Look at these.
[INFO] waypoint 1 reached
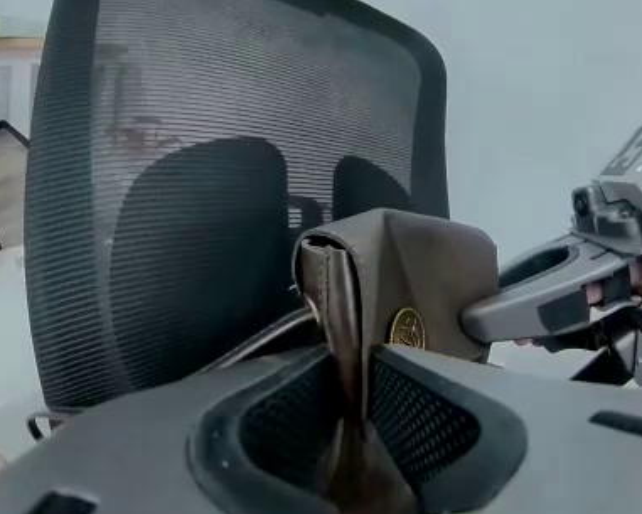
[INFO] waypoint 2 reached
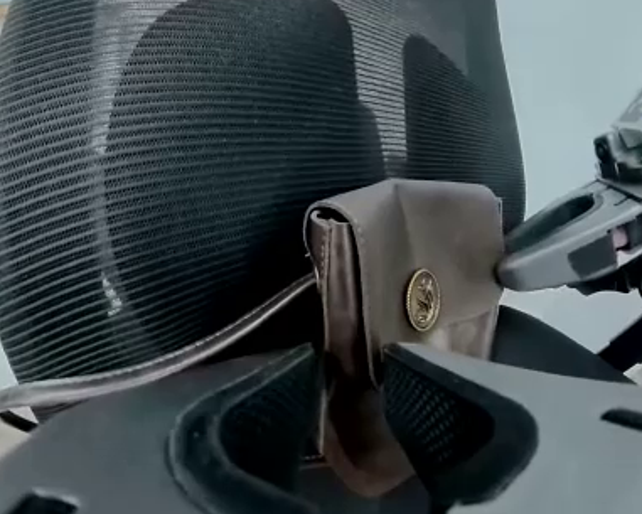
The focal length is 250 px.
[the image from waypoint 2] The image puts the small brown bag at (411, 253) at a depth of 11.8 centimeters.
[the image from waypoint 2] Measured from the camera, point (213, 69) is 9.6 centimeters away.
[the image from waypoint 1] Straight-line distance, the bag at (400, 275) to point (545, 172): 70.6 centimeters.
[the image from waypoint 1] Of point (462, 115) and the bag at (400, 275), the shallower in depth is the bag at (400, 275).
